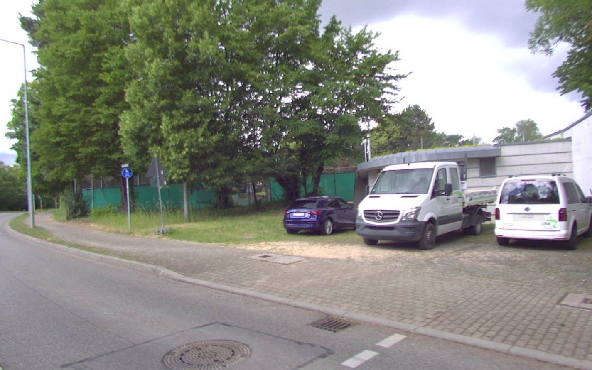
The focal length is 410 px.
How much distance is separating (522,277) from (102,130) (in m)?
20.8

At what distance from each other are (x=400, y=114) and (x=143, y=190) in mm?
18914

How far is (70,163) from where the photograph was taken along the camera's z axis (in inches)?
910

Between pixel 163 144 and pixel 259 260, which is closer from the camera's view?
pixel 259 260

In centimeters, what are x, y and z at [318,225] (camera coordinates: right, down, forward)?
(79, 140, 1461)

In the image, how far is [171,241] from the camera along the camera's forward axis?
13471mm

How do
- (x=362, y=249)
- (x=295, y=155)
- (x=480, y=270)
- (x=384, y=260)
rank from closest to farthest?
1. (x=480, y=270)
2. (x=384, y=260)
3. (x=362, y=249)
4. (x=295, y=155)

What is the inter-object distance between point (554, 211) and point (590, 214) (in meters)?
2.82

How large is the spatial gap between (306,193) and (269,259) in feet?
62.8

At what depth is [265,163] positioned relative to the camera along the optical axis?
21045 mm

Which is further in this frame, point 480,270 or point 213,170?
point 213,170

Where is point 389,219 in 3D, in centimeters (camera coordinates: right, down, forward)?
(237, 86, 1049)

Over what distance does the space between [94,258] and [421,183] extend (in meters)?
9.88

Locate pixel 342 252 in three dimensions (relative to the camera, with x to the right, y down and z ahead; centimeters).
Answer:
(115, 166, 1035)

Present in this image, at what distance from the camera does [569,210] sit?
31.6 ft

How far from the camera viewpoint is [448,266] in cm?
832

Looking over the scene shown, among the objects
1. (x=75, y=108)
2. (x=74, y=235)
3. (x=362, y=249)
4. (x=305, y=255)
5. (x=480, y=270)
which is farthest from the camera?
(x=75, y=108)

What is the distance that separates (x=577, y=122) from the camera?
15457 mm

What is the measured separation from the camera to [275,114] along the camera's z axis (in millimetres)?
19851

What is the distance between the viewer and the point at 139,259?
9.75 meters

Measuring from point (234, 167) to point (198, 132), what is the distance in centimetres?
280

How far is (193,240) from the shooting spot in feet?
44.5
